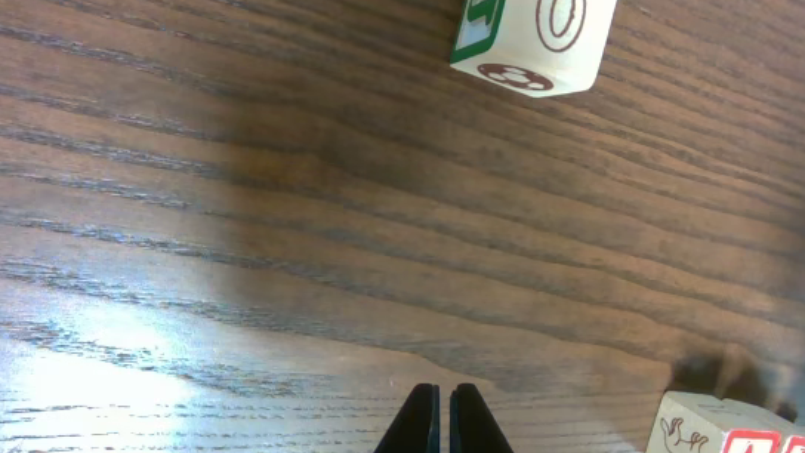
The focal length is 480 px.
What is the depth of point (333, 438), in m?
0.15
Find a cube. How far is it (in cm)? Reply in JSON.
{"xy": [537, 14], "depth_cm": 11.6}
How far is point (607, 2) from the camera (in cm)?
12.1
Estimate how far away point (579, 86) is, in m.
0.13
